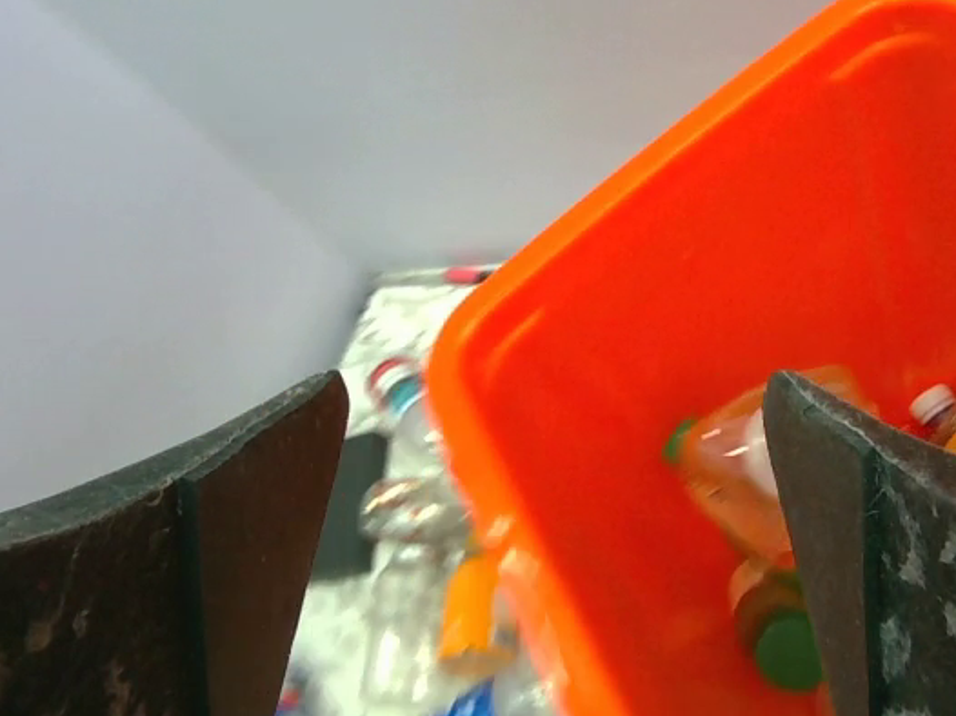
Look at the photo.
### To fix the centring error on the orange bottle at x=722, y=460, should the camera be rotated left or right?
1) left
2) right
2)

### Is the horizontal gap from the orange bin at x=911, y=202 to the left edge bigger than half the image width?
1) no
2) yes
2)

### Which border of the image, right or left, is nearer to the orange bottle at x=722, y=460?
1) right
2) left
1)

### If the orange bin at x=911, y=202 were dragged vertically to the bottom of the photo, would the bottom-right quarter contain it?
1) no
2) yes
2)

